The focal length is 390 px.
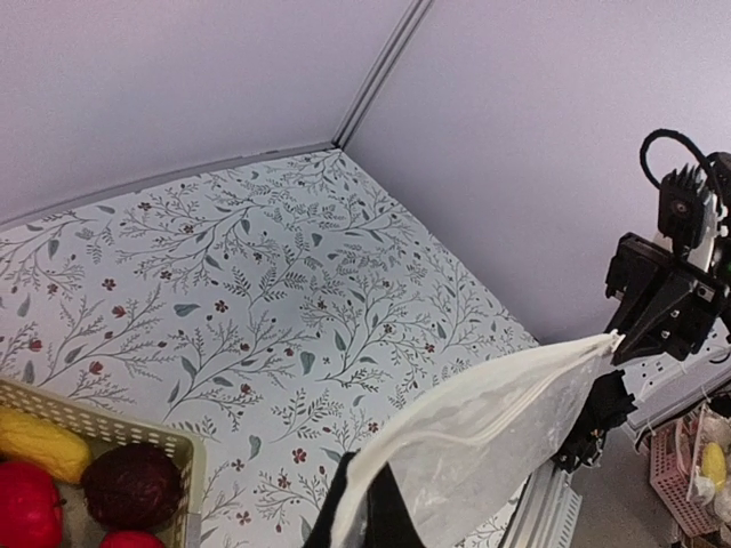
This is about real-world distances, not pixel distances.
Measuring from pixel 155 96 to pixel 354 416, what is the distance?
1.607 ft

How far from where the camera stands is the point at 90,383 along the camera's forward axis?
0.31 meters

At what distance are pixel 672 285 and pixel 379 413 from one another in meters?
0.36

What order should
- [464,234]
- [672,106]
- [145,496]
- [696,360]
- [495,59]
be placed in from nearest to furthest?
[145,496]
[696,360]
[672,106]
[495,59]
[464,234]

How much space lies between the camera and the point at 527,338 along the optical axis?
736 millimetres

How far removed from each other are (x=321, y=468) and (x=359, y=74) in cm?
74.9

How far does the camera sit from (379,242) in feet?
2.29

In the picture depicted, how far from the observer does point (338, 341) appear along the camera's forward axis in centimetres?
50.9

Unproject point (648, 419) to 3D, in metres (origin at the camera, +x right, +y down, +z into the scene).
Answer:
(0.679, 0.357, 0.703)

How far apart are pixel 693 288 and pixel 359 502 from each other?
0.899ft

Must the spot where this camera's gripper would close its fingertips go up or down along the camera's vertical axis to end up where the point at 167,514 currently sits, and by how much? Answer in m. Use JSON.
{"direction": "down", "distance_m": 0.141}

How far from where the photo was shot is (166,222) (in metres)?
0.49

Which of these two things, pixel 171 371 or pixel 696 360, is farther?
pixel 696 360

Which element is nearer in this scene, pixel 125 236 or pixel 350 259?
pixel 125 236

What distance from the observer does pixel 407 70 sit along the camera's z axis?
77.5 cm

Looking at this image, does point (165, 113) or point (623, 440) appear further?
point (623, 440)

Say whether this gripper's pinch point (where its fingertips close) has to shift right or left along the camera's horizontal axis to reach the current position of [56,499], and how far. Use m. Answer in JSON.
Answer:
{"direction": "left", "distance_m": 0.246}

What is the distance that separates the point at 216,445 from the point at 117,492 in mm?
133

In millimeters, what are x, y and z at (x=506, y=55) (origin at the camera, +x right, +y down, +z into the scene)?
(284, -418, 649)

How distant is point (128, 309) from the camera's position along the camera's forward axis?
386 millimetres

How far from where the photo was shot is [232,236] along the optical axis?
0.54 m

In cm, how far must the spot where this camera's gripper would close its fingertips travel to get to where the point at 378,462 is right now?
1.3

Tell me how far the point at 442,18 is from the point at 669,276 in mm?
710

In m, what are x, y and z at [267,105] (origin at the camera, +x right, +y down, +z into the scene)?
(-0.167, -0.292, 0.641)

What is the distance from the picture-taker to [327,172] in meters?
0.77

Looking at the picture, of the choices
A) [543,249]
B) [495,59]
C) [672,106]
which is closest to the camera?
[672,106]

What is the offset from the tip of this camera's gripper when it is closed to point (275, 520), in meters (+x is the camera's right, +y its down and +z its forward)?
(-0.084, 0.193, 0.226)
